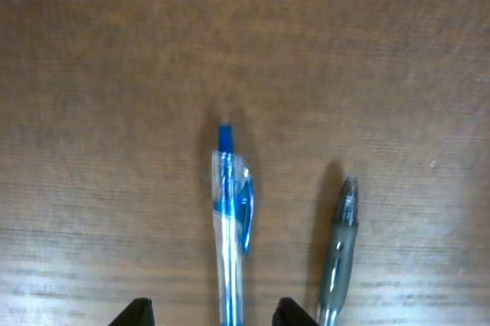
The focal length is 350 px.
After an up-down flip of the picture, where would the dark pen at x=343, y=223 sit relative to the blue pen at x=232, y=181: left or right?
Right.
If the left side of the image is trimmed away right up to the gripper, is the dark pen at x=343, y=223 removed?
No.
